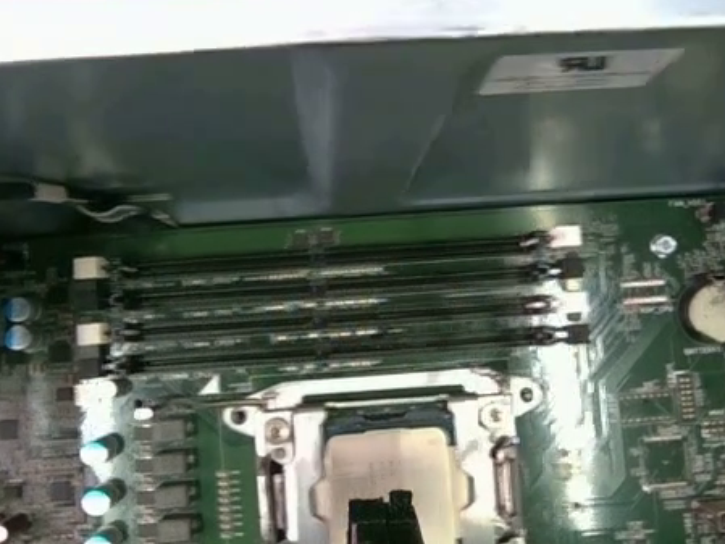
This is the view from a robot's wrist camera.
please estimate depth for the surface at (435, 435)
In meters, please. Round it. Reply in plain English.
Measured from the camera, the surface at (435, 435) is 0.20 meters away.

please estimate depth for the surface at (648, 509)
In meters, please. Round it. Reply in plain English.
Measured from the camera, the surface at (648, 509) is 0.21 meters away.

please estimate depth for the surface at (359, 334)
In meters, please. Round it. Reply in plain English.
Measured from the camera, the surface at (359, 334) is 0.21 meters away.

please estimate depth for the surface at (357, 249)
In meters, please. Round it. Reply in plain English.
Measured from the camera, the surface at (357, 249) is 0.21 meters away.

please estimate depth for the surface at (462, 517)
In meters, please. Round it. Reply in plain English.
Measured from the camera, the surface at (462, 517) is 0.20 meters away.

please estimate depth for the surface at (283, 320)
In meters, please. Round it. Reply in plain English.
Measured from the camera, the surface at (283, 320) is 0.21 meters away.

